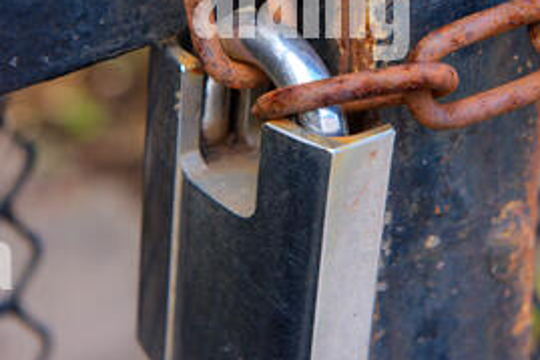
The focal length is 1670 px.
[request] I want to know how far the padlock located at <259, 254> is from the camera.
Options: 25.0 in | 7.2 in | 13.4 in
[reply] 13.4 in
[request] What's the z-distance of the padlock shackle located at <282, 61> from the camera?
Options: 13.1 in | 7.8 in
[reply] 13.1 in
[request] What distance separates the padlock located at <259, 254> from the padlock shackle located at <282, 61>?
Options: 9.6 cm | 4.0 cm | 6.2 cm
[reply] 4.0 cm
